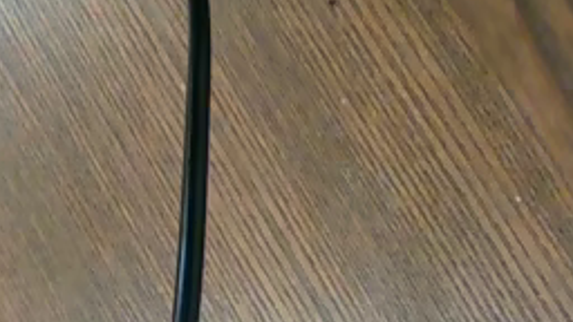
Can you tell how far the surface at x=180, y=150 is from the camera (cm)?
18.6 cm
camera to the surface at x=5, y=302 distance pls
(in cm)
21.2 cm
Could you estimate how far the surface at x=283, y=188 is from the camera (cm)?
18.0 cm
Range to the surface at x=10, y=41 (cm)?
19.6 cm
